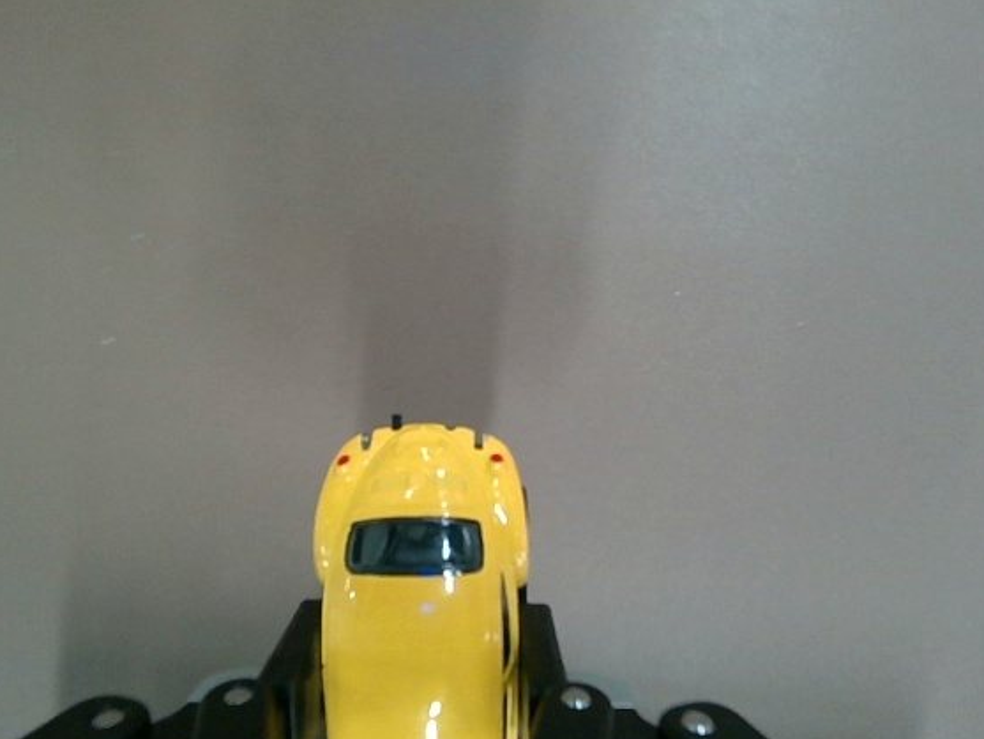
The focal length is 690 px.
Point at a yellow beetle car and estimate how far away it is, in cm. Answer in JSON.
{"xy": [421, 527], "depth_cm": 13.0}
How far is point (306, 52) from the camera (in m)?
0.251
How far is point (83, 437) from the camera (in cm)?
26.8
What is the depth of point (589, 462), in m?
0.253
